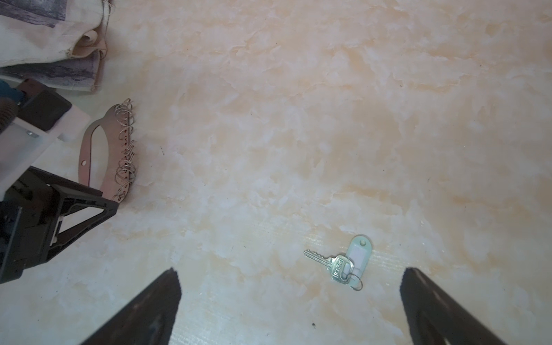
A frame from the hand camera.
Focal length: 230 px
**Estimate the distance that separates the spot at pixel 321,6 and the spot at pixel 114,267. [centimetres]**
44.2

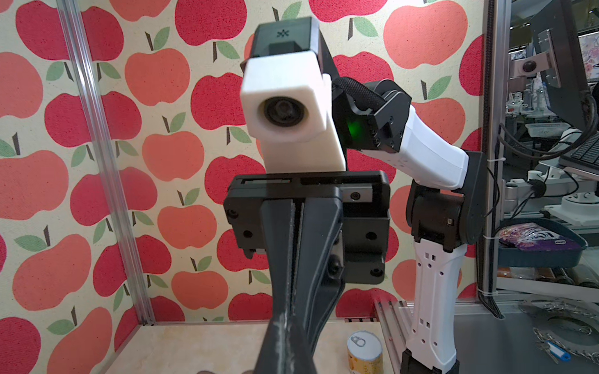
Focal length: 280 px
**Estimate the distance that separates the yellow label @ 364,358 and the spot at pixel 39,335. [centimetres]**
70.6

